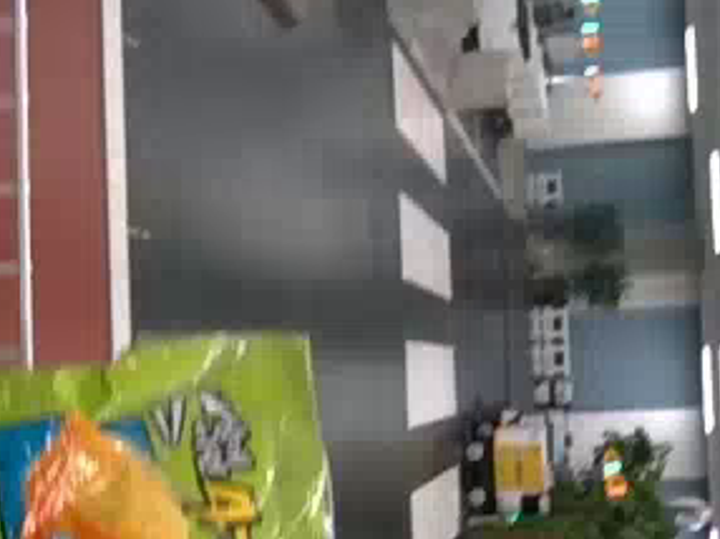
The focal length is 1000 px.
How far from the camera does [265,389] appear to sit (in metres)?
0.30

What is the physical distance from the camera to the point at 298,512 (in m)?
0.29

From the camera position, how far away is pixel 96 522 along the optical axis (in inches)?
10.05

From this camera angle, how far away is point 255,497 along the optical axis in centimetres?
28.3

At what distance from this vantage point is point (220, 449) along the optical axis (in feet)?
0.93
